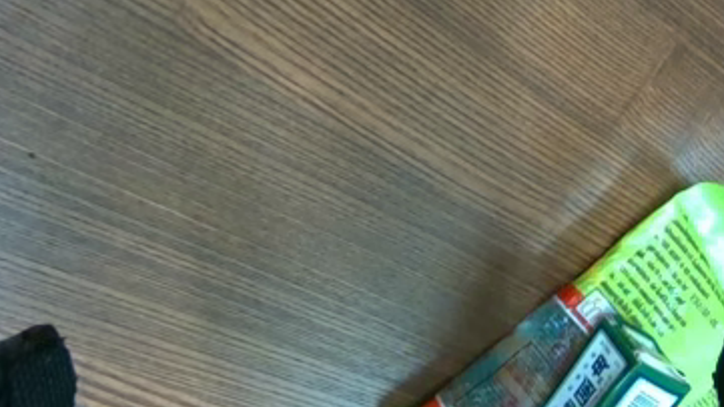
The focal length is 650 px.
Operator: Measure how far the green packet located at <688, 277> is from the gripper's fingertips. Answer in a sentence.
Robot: Distance is 0.215m.
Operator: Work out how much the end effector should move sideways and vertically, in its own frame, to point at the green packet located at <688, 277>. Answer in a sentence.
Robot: Move 0.121m to the right and 0.102m down.
